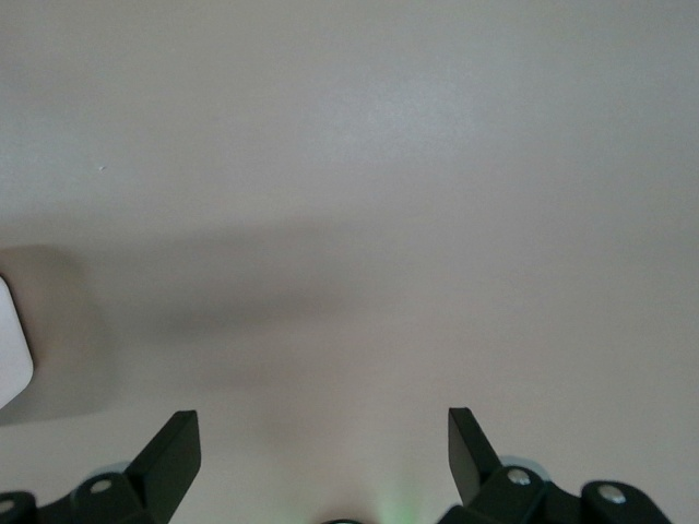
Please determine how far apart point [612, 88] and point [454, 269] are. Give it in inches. That's roughly 12.1 inches.
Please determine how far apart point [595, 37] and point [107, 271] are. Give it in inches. That's roughly 27.9 inches.
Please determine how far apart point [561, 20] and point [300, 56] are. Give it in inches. That's roughly 12.9 inches.
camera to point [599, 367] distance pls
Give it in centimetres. Estimated at 63.3 centimetres.
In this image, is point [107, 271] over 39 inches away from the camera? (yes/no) No.
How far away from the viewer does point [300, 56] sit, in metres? I'd say 0.523 metres.
